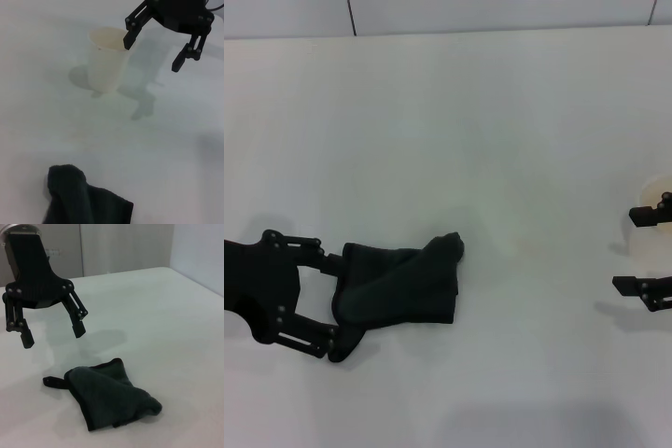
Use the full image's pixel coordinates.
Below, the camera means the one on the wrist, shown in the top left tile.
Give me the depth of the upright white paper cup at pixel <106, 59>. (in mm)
About 394 mm.
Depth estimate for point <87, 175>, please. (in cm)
About 32.0 cm.
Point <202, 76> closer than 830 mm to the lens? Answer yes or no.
Yes.
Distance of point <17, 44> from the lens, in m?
About 0.503 m.
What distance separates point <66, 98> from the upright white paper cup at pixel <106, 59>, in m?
About 0.083 m.
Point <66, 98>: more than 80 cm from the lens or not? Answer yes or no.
No.
